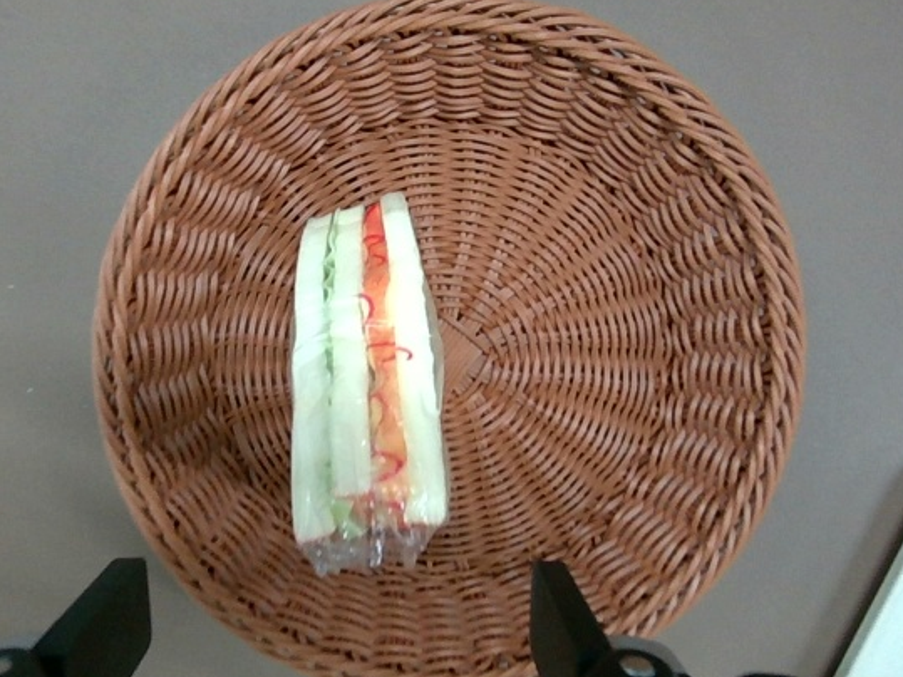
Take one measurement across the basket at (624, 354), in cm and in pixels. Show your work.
True span ≈ 29.2 cm
Edge pixels: (124, 497), (772, 191)
Apparent span = √((772 − 124)² + (497 − 191)²) = 717 px
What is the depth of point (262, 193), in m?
0.293
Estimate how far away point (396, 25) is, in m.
0.249
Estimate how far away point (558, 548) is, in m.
0.316
